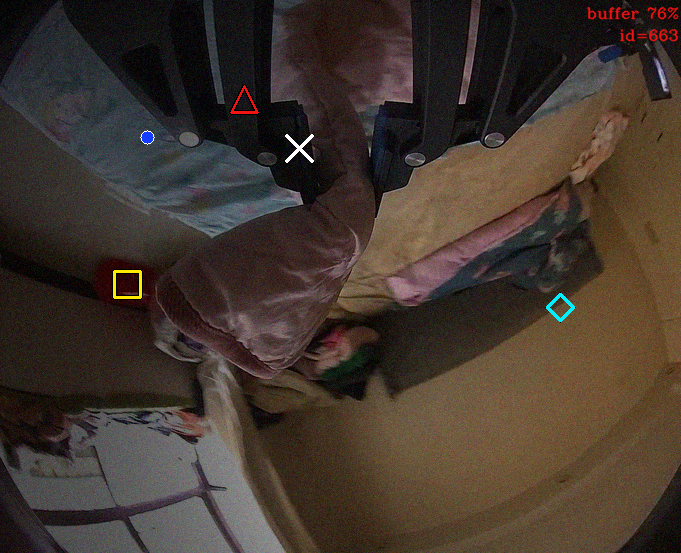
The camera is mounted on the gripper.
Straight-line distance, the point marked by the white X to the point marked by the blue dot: 13.1 in.
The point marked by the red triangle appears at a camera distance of 2.0 in.
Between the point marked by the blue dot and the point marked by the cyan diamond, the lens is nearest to the point marked by the blue dot.
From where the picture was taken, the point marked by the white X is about 3.0 in away.
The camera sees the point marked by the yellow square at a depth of 39.6 in.
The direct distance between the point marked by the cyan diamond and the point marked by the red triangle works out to 101.3 in.
